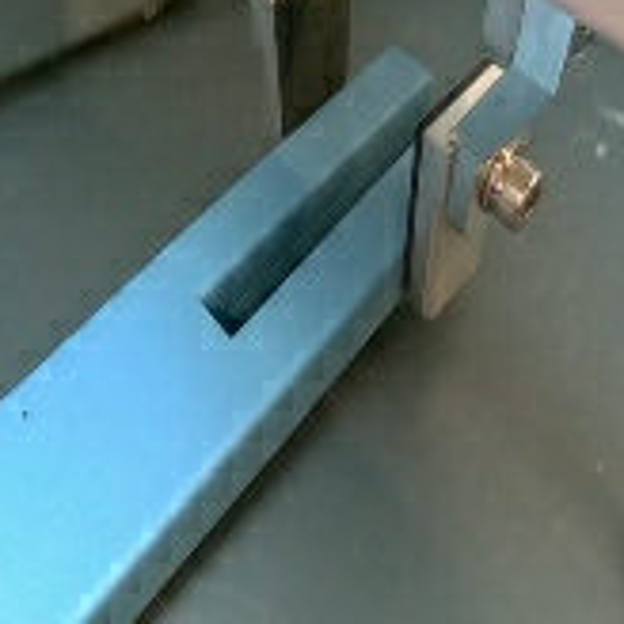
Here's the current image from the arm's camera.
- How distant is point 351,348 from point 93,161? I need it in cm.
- roughly 9.7 cm
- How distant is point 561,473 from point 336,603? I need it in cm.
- roughly 5.7 cm
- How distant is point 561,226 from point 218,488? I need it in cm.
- roughly 11.5 cm
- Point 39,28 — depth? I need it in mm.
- roughly 194 mm
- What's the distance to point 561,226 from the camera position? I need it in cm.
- roughly 17.1 cm
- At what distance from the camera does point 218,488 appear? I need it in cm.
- roughly 11.8 cm
